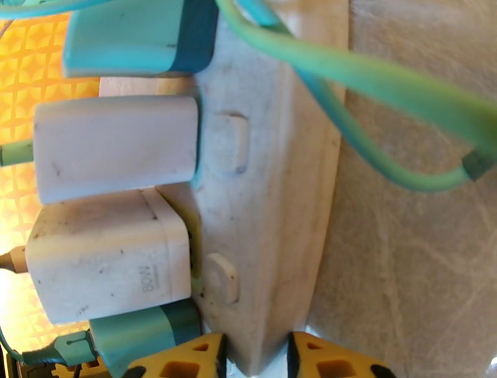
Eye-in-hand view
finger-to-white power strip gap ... 5.5 centimetres
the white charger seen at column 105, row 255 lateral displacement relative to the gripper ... left: 4.8 centimetres
